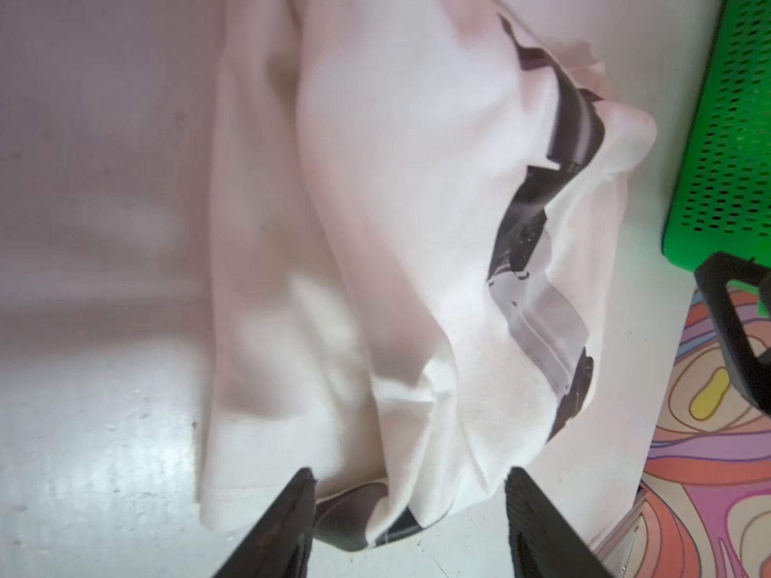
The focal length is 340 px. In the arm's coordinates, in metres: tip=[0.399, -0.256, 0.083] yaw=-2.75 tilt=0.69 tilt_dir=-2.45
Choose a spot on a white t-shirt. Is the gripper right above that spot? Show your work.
White t-shirt: pixel (396, 210)
Where the gripper would land: (313, 393)
Offset right in the image ≈ 0.012 m
Offset up in the image ≈ 0.071 m
Image right, in the arm's axes = (cos(yaw), sin(yaw)) = (cos(-2.75), sin(-2.75)) = (-0.924, -0.382)
Image up, in the arm's axes = (-sin(yaw), cos(yaw)) = (0.382, -0.924)
Move = offset right × image right + offset up × image up = 0.012 × (-0.924, -0.382) + 0.071 × (0.382, -0.924) = (0.016, -0.070) m
New position = tip + move = (0.399, -0.256) + (0.016, -0.070) = (0.415, -0.326) m
Length of the move = √(0.016² + (-0.070)²) = 0.072 m
Lined up (within 0.02 m)? 0.072 ≥ 0.02, so no
